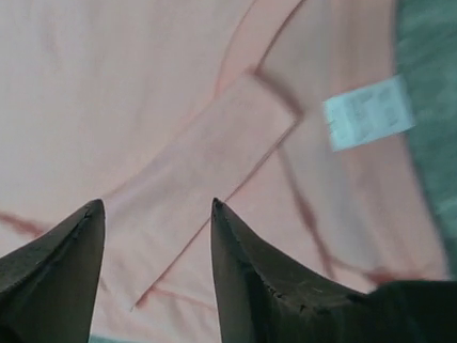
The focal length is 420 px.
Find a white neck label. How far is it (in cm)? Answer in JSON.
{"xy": [362, 115], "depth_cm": 19.6}
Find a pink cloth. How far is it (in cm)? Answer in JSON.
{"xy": [30, 60], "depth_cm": 31.0}
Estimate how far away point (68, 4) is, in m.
0.278
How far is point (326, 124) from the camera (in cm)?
20.7
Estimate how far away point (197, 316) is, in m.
0.280
